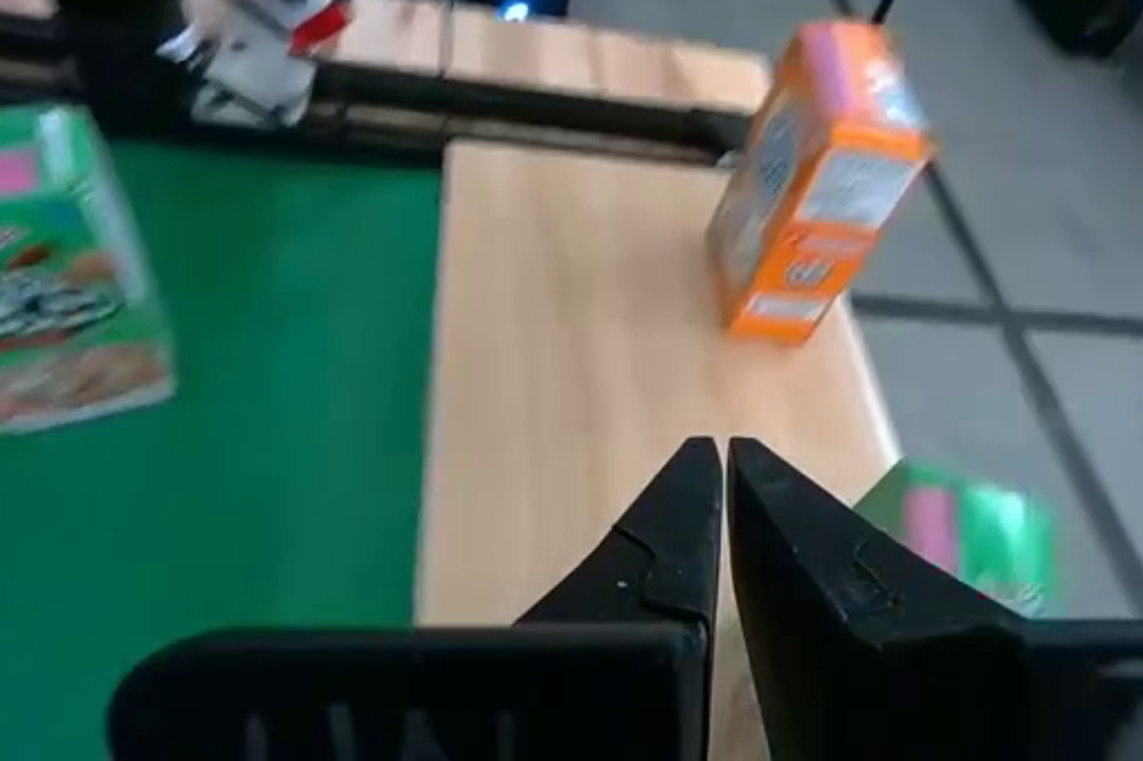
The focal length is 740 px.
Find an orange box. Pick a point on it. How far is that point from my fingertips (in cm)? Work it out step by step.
Where the fingertips would meet: pixel (735, 479), depth ≈ 10.9 cm
Orange box: pixel (838, 144), depth ≈ 25.8 cm
Forward = object depth - fingertip depth = 25.8 - 10.9 = 14.9 cm
Right of the fingertips ≈ 5.1 cm
Down from the fingertips ≈ -9.2 cm
Total distance = √(forward² + right² + down²) = √(14.9² + 5.1² + (-9.2)²) = 18.2 cm
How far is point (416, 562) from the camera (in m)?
0.293
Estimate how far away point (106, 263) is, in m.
0.239
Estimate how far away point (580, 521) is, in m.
0.274
